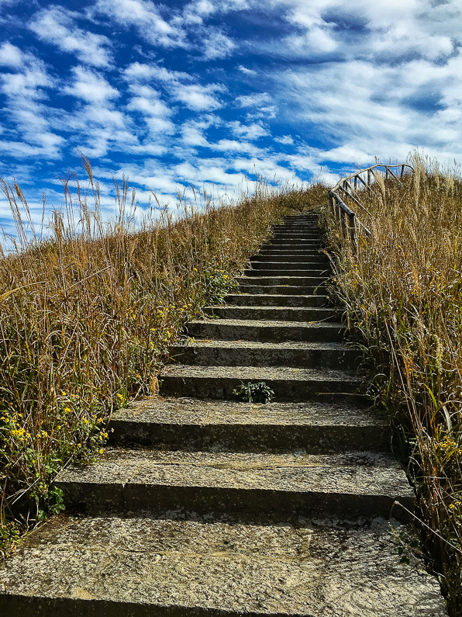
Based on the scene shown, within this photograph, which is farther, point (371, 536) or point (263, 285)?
point (263, 285)

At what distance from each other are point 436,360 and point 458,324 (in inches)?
15.8

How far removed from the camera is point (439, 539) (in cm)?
227

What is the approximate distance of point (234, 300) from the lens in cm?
589

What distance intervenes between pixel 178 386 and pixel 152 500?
1333 mm

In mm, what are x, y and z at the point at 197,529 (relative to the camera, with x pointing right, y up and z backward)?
(-174, -1131, -2542)

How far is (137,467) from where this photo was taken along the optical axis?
9.60ft

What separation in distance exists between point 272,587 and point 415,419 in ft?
3.71

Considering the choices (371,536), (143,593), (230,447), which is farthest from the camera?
(230,447)

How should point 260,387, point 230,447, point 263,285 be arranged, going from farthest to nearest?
point 263,285
point 260,387
point 230,447

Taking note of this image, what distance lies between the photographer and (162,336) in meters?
4.35

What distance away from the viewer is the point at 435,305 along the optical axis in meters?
3.42

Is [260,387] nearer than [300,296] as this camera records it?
Yes

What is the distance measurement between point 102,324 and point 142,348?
1.50 ft

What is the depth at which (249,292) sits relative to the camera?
624cm

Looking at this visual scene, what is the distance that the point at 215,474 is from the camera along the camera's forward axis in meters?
2.83

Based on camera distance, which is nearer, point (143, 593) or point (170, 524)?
point (143, 593)

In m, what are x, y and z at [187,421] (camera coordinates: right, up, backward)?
(-0.29, -0.75, -3.33)

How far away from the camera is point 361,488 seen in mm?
2615

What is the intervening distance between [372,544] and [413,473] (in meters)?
0.61

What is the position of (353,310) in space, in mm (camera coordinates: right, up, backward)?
(1110, -21, -4573)

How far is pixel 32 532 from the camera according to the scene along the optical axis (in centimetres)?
251

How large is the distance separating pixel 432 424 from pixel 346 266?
325 centimetres
